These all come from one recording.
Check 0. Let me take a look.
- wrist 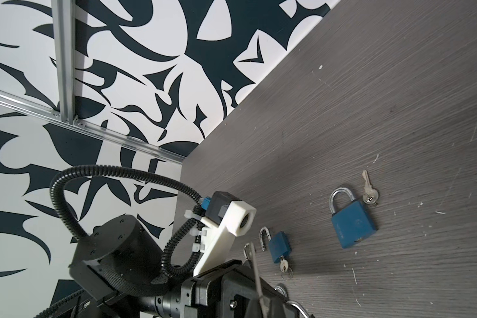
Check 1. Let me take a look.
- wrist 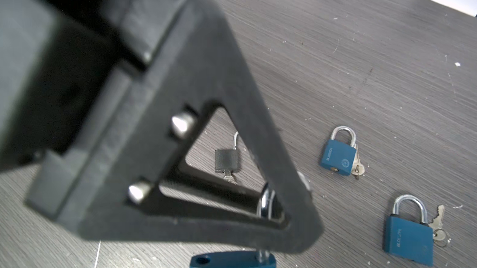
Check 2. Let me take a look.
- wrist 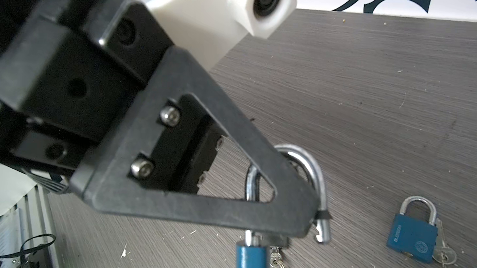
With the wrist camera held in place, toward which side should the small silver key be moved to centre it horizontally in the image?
Left.
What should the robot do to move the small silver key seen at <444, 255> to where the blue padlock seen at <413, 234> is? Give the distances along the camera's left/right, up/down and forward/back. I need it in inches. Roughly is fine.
Left by 1 inch, then up by 1 inch, then forward by 0 inches.
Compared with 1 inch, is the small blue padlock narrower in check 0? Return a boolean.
False
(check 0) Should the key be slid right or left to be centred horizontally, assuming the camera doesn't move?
Left.
